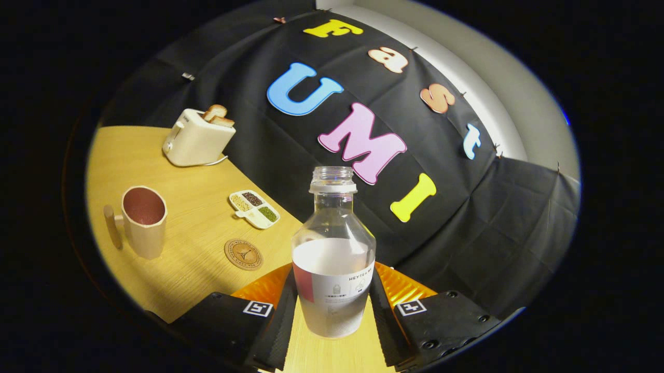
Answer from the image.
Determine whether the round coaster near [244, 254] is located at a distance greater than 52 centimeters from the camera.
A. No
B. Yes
A
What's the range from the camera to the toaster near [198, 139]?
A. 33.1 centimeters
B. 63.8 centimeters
A
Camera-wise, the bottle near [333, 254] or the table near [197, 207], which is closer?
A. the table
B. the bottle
B
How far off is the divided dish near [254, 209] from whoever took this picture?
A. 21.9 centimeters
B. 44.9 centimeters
B
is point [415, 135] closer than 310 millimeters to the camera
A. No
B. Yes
A
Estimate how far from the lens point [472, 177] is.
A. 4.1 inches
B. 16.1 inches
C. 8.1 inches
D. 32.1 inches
D
